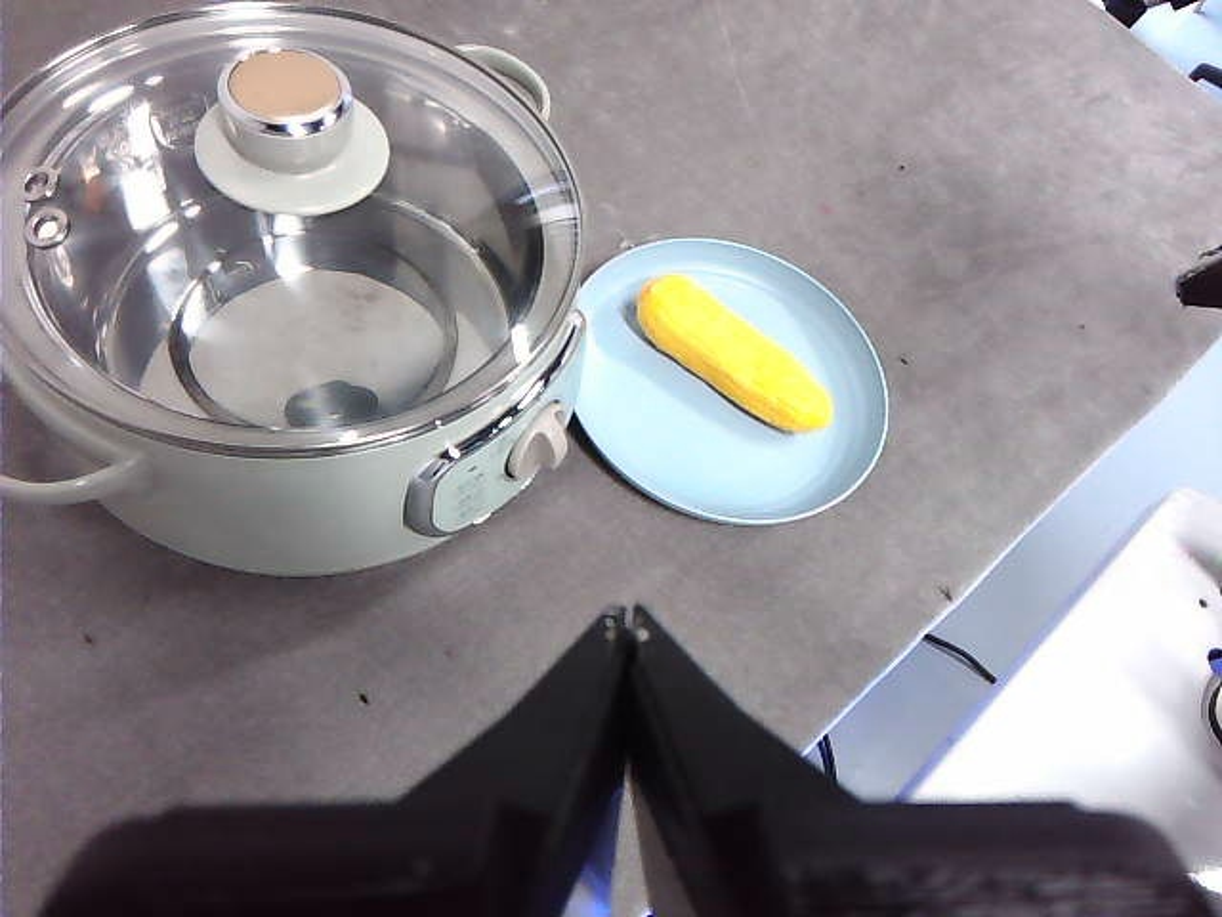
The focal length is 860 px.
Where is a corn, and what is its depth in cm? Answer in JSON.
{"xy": [684, 319], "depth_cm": 50.7}
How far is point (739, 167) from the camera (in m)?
0.627
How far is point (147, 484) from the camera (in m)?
0.328
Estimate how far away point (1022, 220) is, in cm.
65.9
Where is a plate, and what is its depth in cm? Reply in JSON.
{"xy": [684, 447], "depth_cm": 49.7}
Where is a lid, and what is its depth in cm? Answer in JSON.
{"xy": [294, 285], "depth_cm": 44.9}
